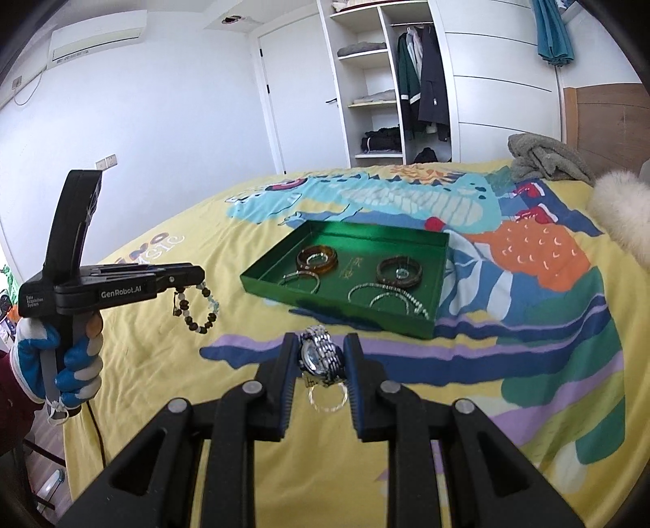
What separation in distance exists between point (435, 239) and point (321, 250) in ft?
0.701

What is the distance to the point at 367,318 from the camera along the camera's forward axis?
0.980 ft

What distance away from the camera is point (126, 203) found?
136.1 centimetres

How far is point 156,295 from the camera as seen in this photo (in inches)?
6.20

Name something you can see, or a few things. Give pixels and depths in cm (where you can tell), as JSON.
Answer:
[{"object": "silver watch", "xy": [320, 358], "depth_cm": 10.9}, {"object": "twisted silver bracelet", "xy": [328, 396]}]

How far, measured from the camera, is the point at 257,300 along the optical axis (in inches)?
15.26

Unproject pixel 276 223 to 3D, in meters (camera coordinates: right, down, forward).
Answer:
(-0.120, -0.128, 0.635)

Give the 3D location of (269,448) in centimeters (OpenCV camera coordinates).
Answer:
(-5.1, 16.9, 19.3)

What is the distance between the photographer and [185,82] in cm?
141.5

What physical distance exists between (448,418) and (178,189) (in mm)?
2181

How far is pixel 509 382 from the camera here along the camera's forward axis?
0.182m

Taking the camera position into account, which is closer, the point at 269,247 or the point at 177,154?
the point at 269,247

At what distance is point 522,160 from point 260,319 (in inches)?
33.35

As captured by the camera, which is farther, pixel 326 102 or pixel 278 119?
pixel 278 119

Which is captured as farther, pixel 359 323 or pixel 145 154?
pixel 145 154

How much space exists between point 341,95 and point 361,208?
1264mm

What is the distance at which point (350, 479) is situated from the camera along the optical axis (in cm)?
15.6

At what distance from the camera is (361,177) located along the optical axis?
35.94 inches
